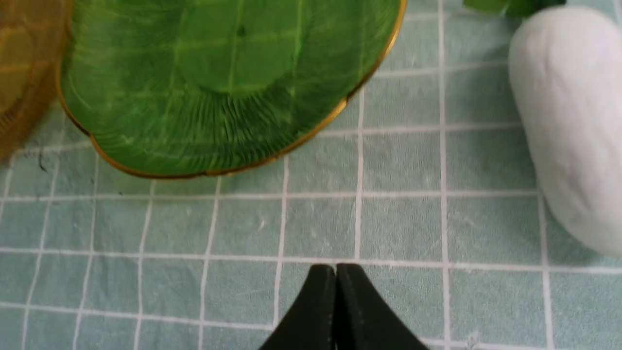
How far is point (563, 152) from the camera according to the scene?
0.199m

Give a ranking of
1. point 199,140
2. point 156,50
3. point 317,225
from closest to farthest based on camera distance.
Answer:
point 317,225 → point 199,140 → point 156,50

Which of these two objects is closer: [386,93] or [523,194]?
[523,194]

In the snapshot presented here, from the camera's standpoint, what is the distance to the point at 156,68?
0.329m

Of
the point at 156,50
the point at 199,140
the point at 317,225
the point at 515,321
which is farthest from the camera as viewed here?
the point at 156,50

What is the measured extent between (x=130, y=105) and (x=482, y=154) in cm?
23.6

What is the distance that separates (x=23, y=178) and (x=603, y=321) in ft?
1.309

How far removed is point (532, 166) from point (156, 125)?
0.788ft

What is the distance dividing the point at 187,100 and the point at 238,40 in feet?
0.185

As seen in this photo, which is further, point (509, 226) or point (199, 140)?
point (199, 140)

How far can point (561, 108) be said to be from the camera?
7.85 inches

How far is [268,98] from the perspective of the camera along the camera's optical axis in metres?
0.296

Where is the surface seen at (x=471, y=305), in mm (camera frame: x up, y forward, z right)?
(-64, 230, 78)

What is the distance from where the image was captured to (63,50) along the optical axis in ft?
1.087

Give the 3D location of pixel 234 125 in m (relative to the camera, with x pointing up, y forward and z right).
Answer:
(0.039, 0.298, -0.058)

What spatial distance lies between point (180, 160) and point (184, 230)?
0.047 metres

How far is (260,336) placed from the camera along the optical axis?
26.0 cm

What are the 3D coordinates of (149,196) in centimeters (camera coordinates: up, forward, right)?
(-0.9, 30.5, -11.8)

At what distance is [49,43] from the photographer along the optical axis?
0.367m

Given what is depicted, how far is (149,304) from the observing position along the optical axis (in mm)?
287

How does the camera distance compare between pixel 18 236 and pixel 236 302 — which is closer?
pixel 236 302

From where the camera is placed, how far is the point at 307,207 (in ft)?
0.886

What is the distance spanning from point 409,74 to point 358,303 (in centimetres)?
20.9
